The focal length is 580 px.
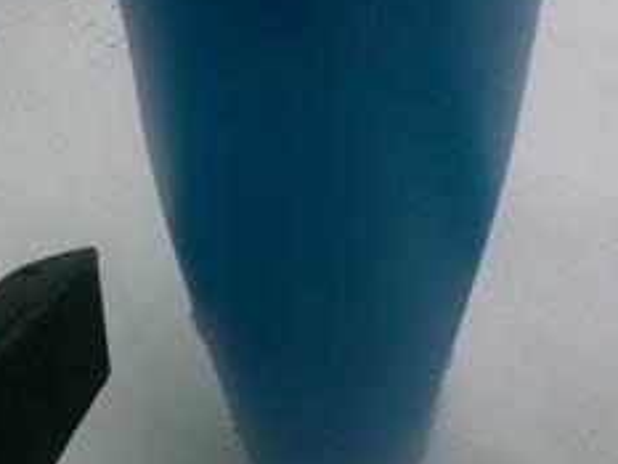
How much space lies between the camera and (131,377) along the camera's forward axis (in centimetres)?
20.4

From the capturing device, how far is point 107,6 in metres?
0.354

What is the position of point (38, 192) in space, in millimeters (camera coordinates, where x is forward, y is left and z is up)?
(263, 123, 18)

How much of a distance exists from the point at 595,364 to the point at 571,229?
0.060m

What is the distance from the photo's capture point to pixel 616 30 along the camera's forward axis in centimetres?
31.3

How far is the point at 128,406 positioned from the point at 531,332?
145 millimetres

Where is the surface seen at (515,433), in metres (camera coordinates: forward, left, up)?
(0.186, -0.067, -0.066)

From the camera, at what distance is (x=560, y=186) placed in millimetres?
249

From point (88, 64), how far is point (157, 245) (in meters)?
0.140

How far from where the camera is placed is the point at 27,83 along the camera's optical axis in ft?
1.026

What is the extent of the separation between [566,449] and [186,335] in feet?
0.442

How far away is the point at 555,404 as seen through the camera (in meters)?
0.191

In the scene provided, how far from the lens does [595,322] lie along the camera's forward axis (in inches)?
8.22

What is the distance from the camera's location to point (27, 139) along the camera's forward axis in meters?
0.286

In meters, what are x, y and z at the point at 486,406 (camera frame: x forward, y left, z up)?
(0.192, -0.060, -0.059)

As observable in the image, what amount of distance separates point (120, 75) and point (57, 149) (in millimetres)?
59

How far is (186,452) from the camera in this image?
18.7 cm
